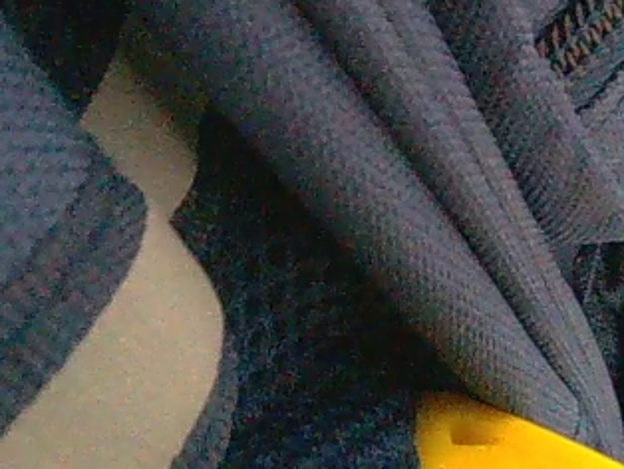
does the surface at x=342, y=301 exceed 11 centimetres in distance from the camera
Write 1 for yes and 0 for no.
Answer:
0
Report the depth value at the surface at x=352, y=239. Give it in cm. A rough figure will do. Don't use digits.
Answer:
seven centimetres
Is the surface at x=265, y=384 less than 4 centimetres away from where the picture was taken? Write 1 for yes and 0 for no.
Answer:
0
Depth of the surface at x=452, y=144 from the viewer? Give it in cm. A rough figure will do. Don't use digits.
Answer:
seven centimetres
